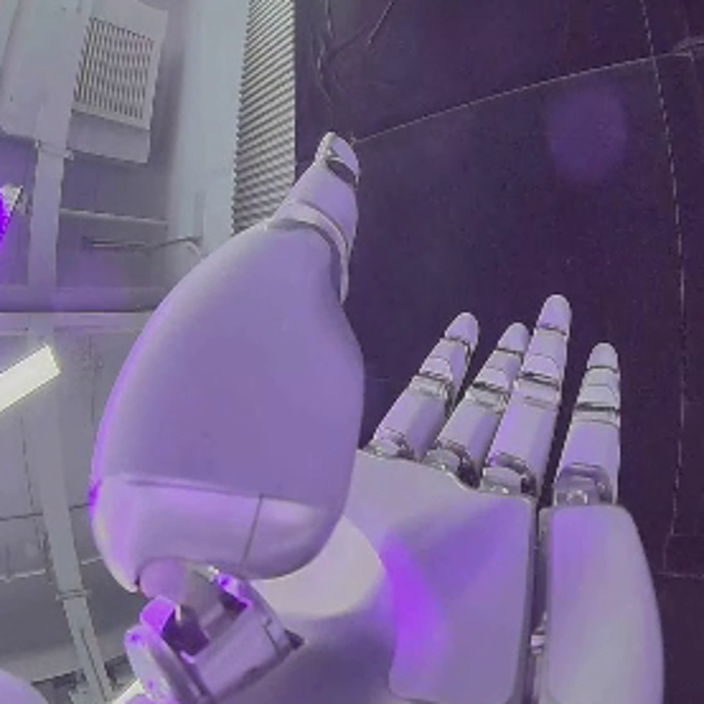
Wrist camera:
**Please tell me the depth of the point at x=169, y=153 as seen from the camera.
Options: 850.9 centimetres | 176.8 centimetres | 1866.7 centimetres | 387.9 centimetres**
176.8 centimetres

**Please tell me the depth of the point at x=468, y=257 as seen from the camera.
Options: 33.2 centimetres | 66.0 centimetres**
66.0 centimetres

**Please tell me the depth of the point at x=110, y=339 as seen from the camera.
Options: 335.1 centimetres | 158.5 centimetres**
158.5 centimetres

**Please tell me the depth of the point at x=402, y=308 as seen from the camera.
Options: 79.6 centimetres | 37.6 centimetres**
79.6 centimetres

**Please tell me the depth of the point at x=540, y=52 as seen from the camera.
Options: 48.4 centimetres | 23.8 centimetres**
48.4 centimetres

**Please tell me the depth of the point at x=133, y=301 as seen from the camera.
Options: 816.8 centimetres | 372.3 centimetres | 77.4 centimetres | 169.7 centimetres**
169.7 centimetres

